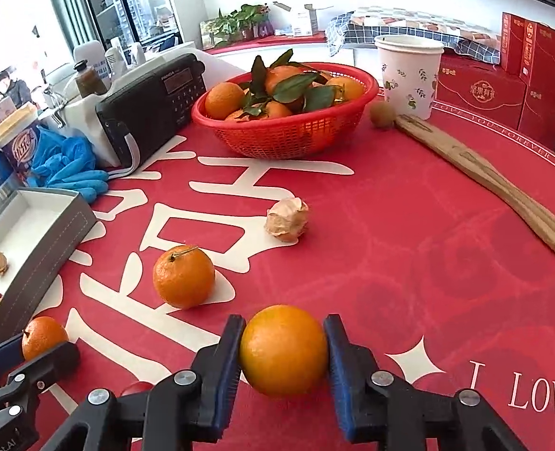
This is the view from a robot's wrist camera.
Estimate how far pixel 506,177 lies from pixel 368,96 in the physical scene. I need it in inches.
about 5.3 inches

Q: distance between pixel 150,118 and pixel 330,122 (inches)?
about 8.1 inches

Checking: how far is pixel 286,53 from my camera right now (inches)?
about 8.5 inches

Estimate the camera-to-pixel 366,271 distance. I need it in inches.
about 6.1 inches

